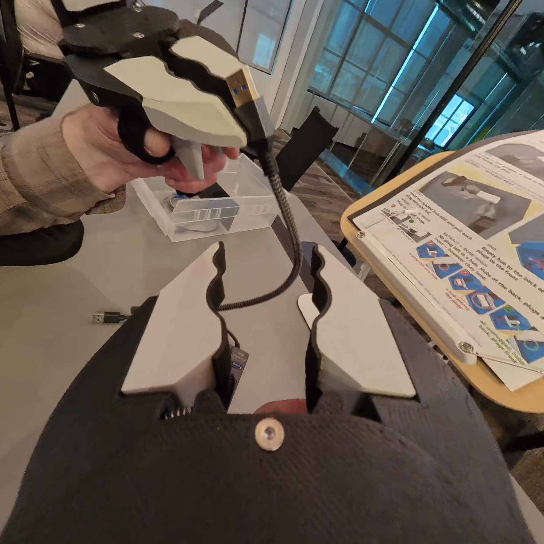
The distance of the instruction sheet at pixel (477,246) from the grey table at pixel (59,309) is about 55.0 cm.
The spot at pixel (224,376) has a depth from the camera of 7.7 cm.
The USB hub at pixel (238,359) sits 32.7 cm from the camera.
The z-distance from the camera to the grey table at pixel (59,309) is 30.8 cm.
